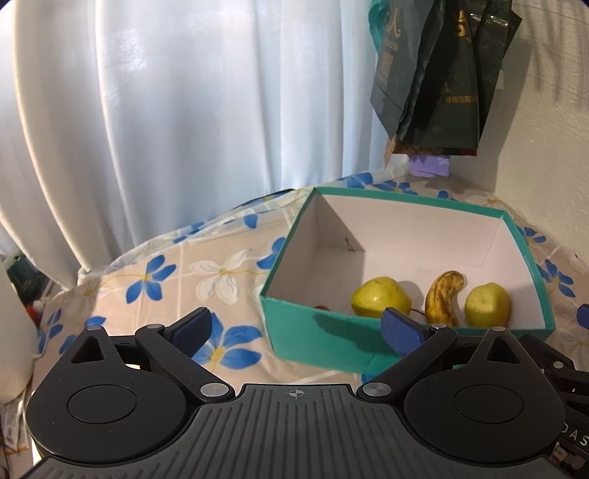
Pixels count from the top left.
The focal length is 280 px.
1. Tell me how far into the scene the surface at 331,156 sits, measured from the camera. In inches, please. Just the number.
24.2
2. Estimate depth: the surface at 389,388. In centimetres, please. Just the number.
6.1
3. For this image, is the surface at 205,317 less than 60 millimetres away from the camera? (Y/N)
N
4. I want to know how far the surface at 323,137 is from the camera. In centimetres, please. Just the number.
57.5
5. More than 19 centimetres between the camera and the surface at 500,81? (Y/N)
Y
